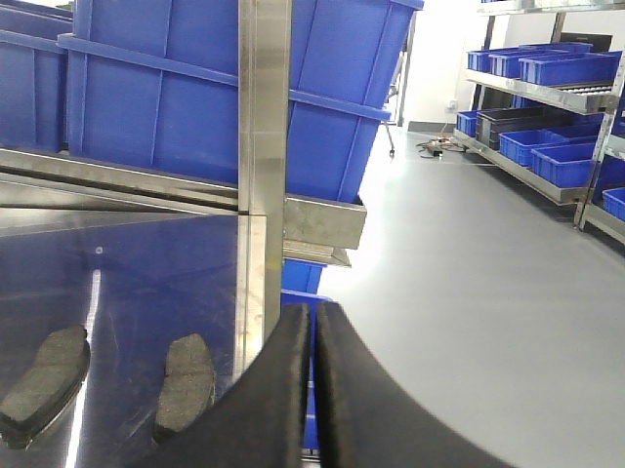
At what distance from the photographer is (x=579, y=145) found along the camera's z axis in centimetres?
306.0

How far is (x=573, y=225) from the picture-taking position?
9.703ft

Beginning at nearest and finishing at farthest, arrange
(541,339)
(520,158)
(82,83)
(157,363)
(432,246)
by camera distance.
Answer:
(157,363), (82,83), (541,339), (432,246), (520,158)

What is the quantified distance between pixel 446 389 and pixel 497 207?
191.3 cm

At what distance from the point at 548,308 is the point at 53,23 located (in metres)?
2.037

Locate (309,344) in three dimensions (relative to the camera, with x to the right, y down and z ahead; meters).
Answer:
(0.000, 0.027, 0.105)

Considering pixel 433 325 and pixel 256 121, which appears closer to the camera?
pixel 256 121

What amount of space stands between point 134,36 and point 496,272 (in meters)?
2.086

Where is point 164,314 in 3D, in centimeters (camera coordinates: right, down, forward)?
(-13.0, 8.5, 42.9)

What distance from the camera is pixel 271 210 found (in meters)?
0.668

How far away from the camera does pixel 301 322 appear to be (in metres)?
0.109

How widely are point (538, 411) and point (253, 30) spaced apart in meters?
1.448

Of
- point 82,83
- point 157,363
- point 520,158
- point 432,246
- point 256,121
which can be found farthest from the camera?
point 520,158

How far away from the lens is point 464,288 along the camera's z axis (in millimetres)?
2179

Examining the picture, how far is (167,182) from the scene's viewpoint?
692 millimetres

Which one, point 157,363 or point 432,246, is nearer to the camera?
point 157,363

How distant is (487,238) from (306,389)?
9.203 feet

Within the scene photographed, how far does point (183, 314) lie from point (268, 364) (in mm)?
363

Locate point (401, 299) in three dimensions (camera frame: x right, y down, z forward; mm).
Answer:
(385, 344, 2051)

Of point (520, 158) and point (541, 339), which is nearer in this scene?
point (541, 339)

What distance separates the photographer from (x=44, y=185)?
64.3cm

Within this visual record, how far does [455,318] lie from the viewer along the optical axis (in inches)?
76.75

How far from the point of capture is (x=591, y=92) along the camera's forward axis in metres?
2.866
